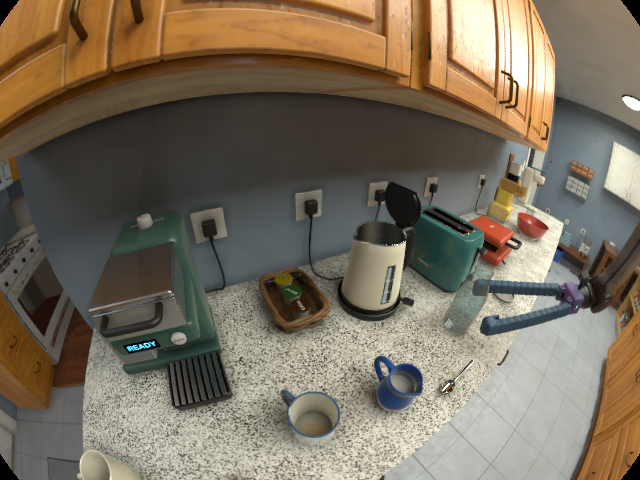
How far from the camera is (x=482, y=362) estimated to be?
1.368 ft

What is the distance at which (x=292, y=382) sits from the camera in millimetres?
409

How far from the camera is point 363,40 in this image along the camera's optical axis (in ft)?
0.66

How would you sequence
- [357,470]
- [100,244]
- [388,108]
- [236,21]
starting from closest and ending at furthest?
[236,21] < [357,470] < [100,244] < [388,108]

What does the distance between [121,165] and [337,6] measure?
1.661 ft

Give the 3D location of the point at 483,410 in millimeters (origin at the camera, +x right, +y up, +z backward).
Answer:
(1037, -1081, -924)

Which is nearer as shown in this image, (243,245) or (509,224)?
(243,245)

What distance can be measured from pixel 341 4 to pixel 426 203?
0.91m

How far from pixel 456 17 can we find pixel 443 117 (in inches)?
23.68

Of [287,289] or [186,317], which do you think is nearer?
[186,317]

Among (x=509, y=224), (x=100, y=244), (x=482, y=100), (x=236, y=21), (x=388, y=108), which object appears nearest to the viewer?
(x=236, y=21)

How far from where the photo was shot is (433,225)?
633 mm

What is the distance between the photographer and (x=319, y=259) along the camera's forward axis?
0.78 m

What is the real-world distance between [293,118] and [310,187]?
7.80 inches

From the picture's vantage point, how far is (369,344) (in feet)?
1.63

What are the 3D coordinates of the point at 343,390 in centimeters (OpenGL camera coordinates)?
(4.7, -30.2, -39.6)

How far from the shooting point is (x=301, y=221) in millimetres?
675

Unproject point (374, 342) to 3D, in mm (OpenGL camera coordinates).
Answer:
(129, -242, -501)

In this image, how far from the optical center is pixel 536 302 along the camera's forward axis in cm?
167.8

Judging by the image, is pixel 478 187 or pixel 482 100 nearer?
pixel 482 100

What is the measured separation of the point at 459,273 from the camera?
59.3 cm

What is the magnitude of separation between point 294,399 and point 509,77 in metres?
0.88

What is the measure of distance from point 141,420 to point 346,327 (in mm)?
530
